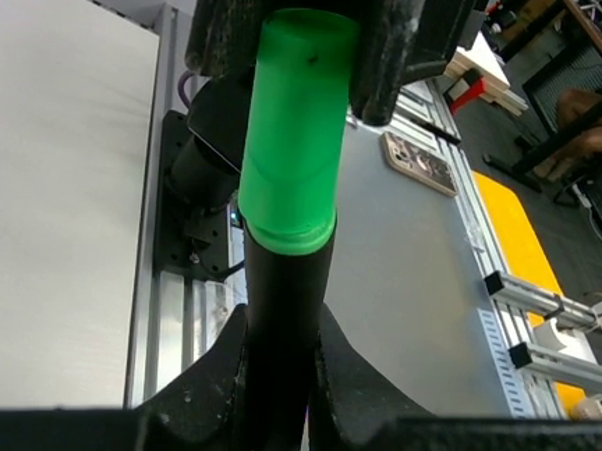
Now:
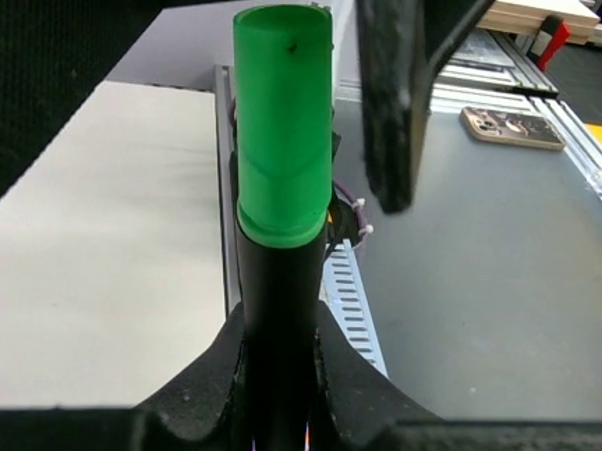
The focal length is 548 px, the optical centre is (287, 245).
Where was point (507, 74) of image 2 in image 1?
[425, 109]
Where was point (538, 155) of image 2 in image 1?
[434, 196]
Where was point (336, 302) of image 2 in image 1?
[242, 299]
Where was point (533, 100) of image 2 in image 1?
[439, 141]
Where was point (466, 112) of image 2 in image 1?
[386, 136]
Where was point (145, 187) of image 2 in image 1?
[70, 122]
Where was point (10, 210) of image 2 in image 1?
out of view
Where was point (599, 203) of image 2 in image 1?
[471, 256]
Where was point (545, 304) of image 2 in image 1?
[414, 340]
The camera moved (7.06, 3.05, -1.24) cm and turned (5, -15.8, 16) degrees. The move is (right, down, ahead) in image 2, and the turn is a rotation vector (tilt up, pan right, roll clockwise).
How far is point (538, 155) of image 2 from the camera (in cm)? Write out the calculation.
Same point in image 1: (434, 196)
Lens distortion: small
With the camera's turn undone = (434, 196) rotated by (-5, 15.8, -16) degrees = (594, 175)
Parallax in x = 594 − 538 = 56 px
Pixels from centre = 594 − 287 = 307 px
Depth = (focal length × move right − pixels from centre × move ahead) ÷ parallax = (548 × 7.06 − 307 × (-1.24)) ÷ 56 = (3868.88 − (-380.68)) ÷ 56 = 4249.56 ÷ 56 = 75.9 cm
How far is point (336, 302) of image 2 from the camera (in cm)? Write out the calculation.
Same point in image 1: (242, 299)
Lens distortion: small
With the camera's turn undone = (242, 299) rotated by (-5, 15.8, -16) degrees = (417, 338)
Parallax in x = 417 − 336 = 81 px
Pixels from centre = 417 − 287 = 130 px
Depth = (focal length × move right − pixels from centre × move ahead) ÷ parallax = (548 × 7.06 − 130 × (-1.24)) ÷ 81 = (3868.88 − (-161.2)) ÷ 81 = 4030.08 ÷ 81 = 49.8 cm
